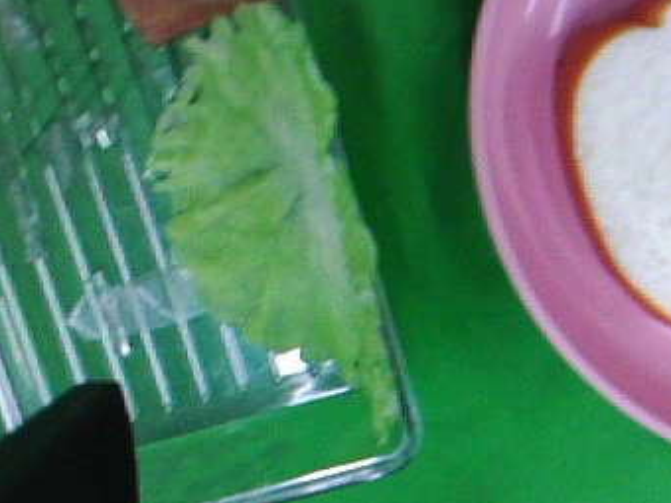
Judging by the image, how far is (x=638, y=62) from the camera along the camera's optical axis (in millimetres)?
249

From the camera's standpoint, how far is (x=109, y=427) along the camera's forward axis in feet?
0.378

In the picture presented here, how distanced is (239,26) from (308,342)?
0.093 m

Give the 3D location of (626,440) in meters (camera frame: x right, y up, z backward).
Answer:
(0.088, -0.058, -0.293)

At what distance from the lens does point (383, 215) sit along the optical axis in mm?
282

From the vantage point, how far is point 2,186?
0.937 feet

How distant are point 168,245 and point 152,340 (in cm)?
2.8

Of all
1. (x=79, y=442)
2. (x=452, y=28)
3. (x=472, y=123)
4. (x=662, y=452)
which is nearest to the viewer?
(x=79, y=442)

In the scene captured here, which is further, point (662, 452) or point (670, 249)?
point (662, 452)

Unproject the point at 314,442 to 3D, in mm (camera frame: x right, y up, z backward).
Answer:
(-6, -57, -298)

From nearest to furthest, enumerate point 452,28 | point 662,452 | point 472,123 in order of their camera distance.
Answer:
point 472,123
point 452,28
point 662,452

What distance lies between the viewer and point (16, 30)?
0.277 metres

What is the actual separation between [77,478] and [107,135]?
0.187 meters

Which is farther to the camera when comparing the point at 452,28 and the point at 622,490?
the point at 622,490

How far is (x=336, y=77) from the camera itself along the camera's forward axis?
27.5cm

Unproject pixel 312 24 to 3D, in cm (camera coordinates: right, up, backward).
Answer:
(-0.6, 6.4, -27.2)

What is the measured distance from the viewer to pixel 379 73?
0.274 m

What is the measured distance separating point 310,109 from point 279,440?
11.7 cm

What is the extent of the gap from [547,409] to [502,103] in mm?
96

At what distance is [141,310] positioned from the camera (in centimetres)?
29.1

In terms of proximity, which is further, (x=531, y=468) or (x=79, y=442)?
(x=531, y=468)

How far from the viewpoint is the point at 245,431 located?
0.298 meters

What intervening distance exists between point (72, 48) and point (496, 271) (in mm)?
135
